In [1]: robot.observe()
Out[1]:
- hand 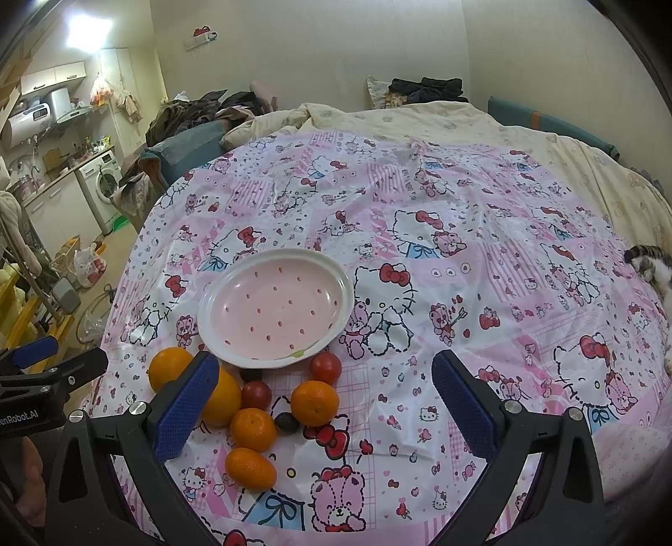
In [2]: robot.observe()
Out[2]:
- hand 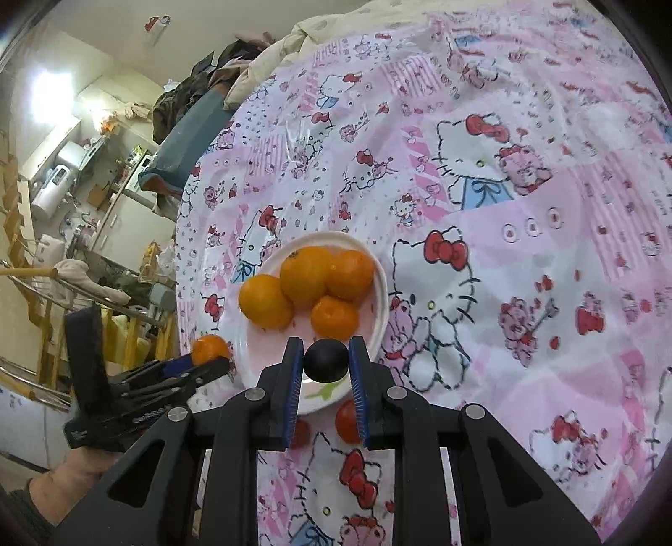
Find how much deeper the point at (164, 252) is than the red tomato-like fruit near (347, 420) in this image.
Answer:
160.0cm more distance.
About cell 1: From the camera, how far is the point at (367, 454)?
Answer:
Close to 17.9cm.
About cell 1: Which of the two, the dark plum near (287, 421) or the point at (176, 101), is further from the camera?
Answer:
The point at (176, 101) is further.
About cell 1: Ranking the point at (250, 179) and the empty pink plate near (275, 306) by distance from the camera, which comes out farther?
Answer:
I think the point at (250, 179).
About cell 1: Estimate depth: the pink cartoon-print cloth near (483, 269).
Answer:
It's 30.8cm away.
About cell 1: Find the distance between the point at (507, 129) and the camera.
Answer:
Estimated at 74.7cm.
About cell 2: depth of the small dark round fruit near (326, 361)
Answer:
The camera is 11.3cm from the small dark round fruit near (326, 361).
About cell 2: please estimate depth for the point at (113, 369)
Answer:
About 118.9cm from the camera.
